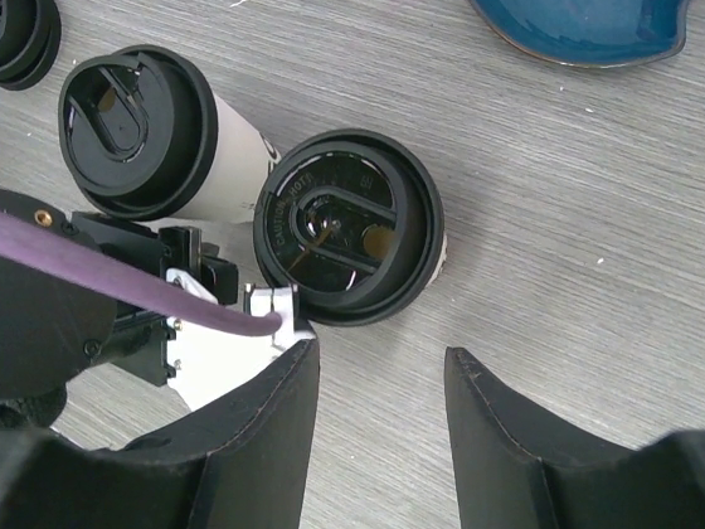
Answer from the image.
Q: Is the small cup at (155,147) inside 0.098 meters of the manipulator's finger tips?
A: No
